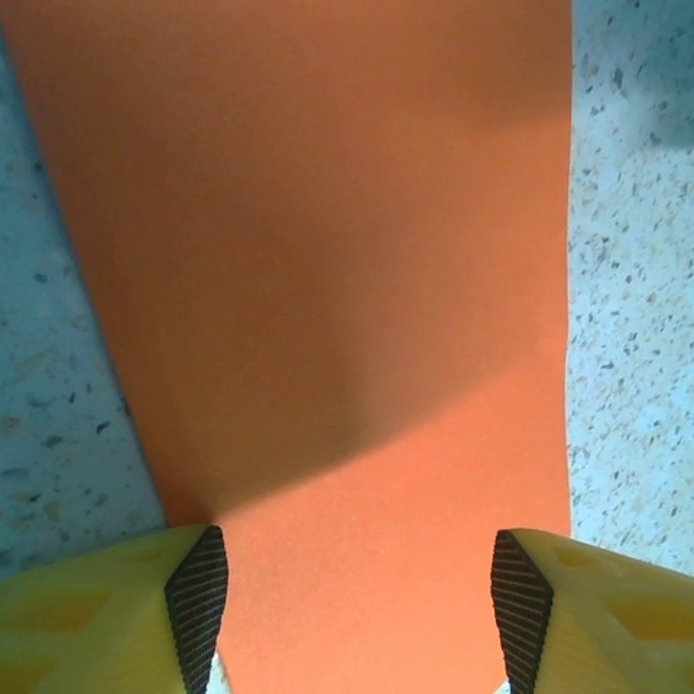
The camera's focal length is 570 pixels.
Depth estimate for the orange sheet near 311,194, please.
Answer:
The camera is 8.8 cm from the orange sheet near 311,194.
the move, not forward, that aims the claw at the orange sheet near 311,194?
Answer:
0.8 cm to the left and 5.4 cm up, then it's aligned.
